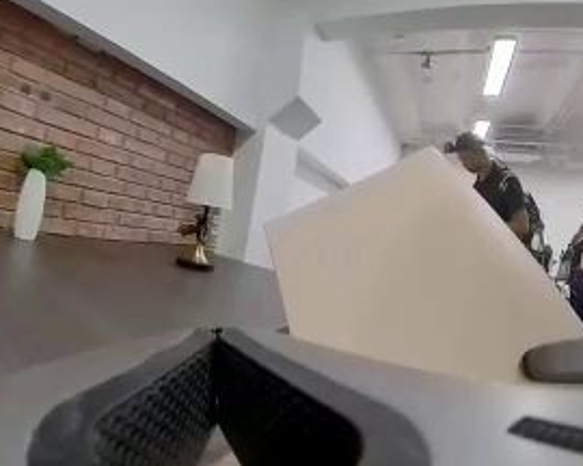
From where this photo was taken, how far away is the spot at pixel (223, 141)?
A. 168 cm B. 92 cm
A. 168 cm
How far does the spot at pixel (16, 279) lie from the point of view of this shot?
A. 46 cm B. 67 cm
A. 46 cm
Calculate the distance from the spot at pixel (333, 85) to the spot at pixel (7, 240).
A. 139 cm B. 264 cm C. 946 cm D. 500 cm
B. 264 cm
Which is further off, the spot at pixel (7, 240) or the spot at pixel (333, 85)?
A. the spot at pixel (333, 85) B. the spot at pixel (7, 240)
A. the spot at pixel (333, 85)
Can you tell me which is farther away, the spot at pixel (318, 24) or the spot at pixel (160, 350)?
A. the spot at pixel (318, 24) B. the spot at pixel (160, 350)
A. the spot at pixel (318, 24)
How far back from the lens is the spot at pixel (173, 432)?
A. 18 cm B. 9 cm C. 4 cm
B. 9 cm
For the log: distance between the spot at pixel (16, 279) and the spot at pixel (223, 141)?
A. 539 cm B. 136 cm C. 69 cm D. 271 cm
B. 136 cm
